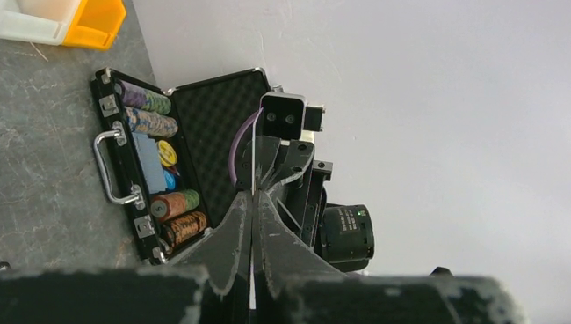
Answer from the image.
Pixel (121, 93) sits 54 cm from the camera.
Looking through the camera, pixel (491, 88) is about 77 cm away.
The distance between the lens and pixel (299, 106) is 35 cm.
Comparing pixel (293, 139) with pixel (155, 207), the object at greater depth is pixel (155, 207).
